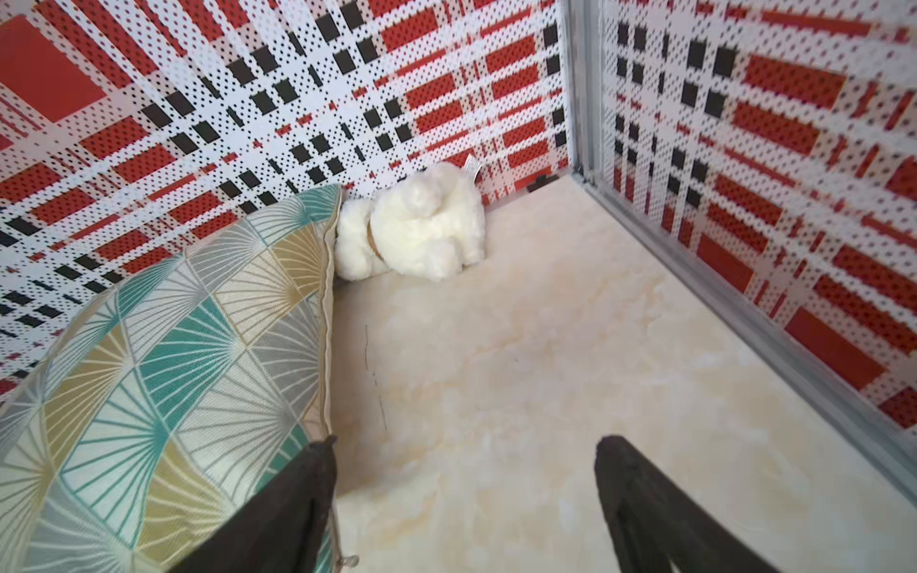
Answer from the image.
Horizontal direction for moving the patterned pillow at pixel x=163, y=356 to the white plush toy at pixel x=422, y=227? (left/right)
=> Right
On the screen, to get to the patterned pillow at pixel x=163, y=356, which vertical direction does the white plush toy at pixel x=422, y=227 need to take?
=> Down
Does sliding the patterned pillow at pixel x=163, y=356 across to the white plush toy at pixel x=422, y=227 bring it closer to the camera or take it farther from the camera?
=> Farther
